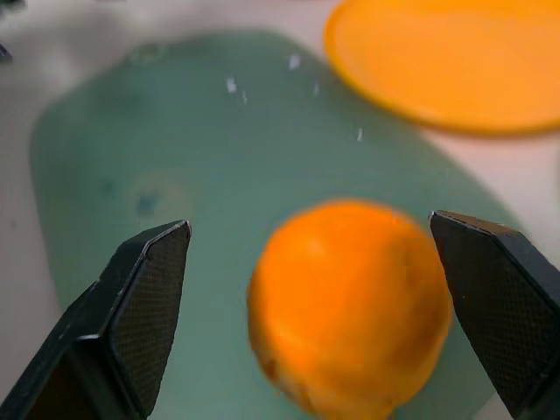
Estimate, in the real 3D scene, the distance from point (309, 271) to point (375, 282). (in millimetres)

Somewhere around 18 mm.

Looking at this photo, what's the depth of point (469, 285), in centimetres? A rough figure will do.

Looks like 8 cm.

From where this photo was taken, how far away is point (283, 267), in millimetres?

97 mm from the camera.

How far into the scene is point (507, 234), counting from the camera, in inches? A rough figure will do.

It's roughly 3 in from the lens.

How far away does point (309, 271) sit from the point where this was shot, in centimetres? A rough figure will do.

Its depth is about 9 cm.

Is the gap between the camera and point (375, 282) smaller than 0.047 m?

nope

